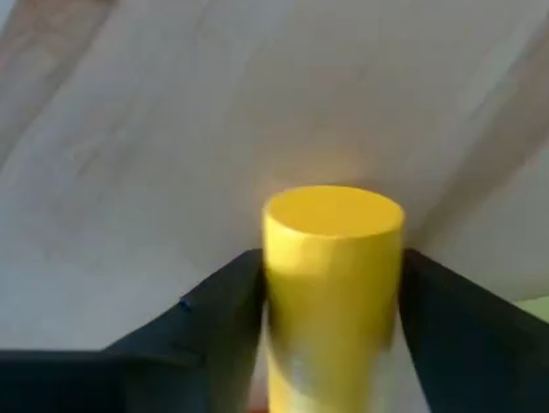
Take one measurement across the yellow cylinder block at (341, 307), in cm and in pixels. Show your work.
True size ≈ 2.8 cm
Edges: (267, 307), (397, 307)
Size in the image = 397 - 267 = 130 px
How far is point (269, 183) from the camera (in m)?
0.104
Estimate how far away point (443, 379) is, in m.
0.080
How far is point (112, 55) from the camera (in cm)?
9.0
